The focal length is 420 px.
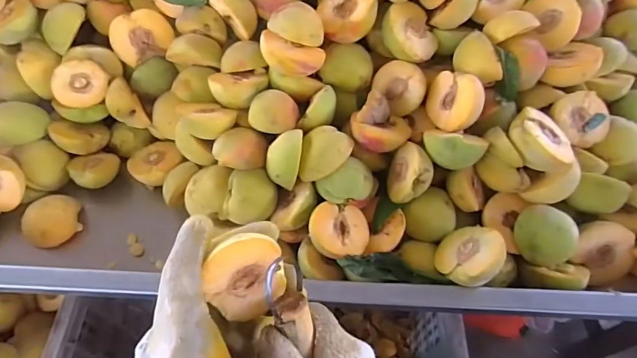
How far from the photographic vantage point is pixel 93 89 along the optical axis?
0.48 metres

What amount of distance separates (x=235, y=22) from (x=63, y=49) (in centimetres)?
21.4

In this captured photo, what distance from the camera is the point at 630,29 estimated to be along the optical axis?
18.92 inches

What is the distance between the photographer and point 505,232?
41.6 centimetres

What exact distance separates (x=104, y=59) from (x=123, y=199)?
0.567ft

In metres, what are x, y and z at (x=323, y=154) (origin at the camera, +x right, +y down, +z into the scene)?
(0.005, -0.023, 0.392)

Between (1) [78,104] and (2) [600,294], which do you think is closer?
(2) [600,294]

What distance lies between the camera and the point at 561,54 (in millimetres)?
449

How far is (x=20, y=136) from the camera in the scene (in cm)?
47.1

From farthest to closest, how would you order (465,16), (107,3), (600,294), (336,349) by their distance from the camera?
(107,3) > (465,16) > (600,294) > (336,349)

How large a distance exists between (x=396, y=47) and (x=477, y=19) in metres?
0.11

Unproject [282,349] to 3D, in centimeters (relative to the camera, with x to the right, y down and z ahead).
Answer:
(-2.3, 10.7, 26.1)

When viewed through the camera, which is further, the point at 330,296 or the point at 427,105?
the point at 427,105

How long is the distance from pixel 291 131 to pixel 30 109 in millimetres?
319

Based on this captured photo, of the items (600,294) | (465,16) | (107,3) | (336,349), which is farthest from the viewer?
(107,3)

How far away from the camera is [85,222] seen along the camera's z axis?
1.684 feet

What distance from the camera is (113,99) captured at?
0.48 metres

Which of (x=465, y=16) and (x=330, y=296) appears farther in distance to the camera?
(x=465, y=16)

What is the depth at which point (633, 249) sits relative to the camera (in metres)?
0.42

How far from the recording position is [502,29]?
426 millimetres

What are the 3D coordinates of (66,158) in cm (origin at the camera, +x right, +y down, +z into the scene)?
(-29.6, -2.4, 48.7)

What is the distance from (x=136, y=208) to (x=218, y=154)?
19.8cm

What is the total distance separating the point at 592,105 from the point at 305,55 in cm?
30.1
